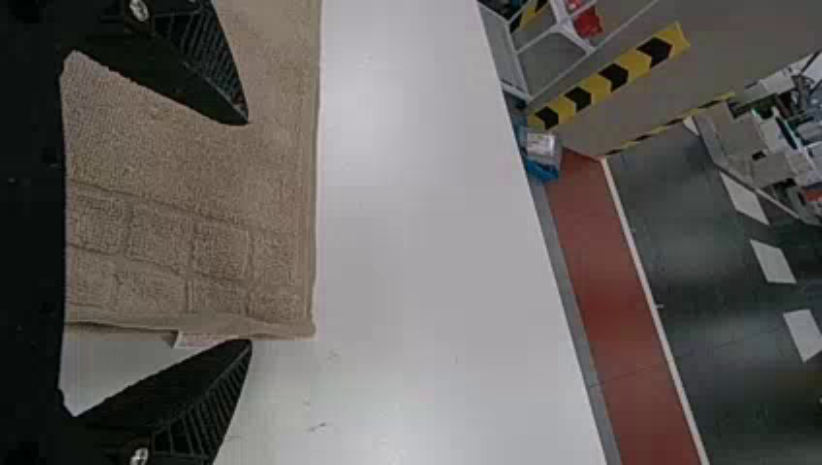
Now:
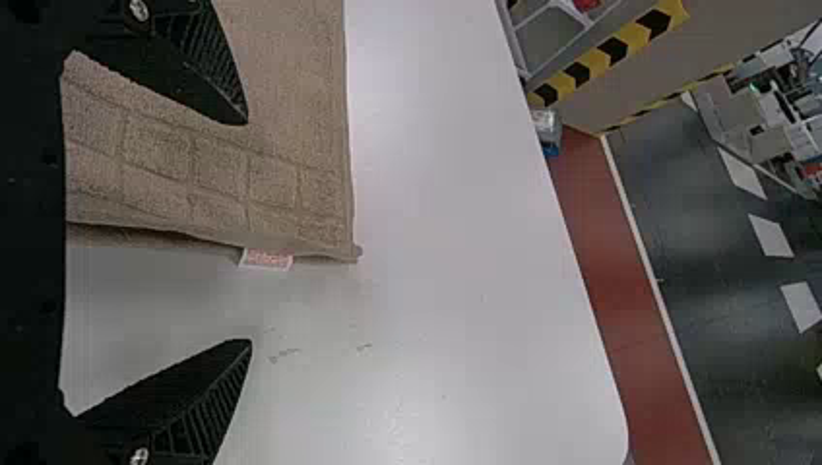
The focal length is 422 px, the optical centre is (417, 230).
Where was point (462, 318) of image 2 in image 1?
[432, 388]
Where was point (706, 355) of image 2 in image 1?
[706, 384]
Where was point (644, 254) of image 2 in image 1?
[644, 280]
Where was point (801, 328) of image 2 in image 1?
[804, 357]
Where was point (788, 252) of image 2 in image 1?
[790, 279]
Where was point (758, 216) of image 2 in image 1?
[760, 241]
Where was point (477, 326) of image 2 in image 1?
[449, 395]
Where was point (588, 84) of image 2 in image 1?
[589, 108]
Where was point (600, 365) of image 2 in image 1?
[584, 428]
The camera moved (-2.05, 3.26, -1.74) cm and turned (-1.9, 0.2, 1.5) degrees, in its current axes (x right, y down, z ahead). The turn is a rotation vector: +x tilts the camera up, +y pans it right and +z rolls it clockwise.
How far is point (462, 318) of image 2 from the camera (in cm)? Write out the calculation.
In image 1: (432, 388)
Lens distortion: small
With the camera's turn undone = (432, 388) rotated by (1.9, -0.2, -1.5) degrees = (434, 372)
Shift in y = 372 − 318 = 54 px
Pixels from centre = 372 − 230 = 142 px
Depth = (focal length × move down − pixels from centre × move ahead) ÷ shift = (422 × 3.26 − 142 × (-1.74)) ÷ 54 = (1375.72 − (-247.08)) ÷ 54 = 1622.8 ÷ 54 = 30.1 cm
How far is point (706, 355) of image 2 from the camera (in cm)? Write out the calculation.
In image 1: (706, 384)
Lens distortion: small
With the camera's turn undone = (706, 384) rotated by (1.9, -0.2, -1.5) degrees = (704, 361)
Shift in y = 361 − 355 = 6 px, too small to triangulate
Depth by eye ≈ 273.1 cm
